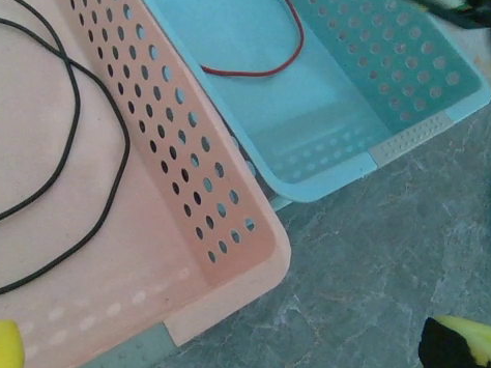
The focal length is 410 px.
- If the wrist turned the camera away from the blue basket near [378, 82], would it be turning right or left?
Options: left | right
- left
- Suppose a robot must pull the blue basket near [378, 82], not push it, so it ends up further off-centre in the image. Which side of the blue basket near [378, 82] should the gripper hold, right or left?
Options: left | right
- right
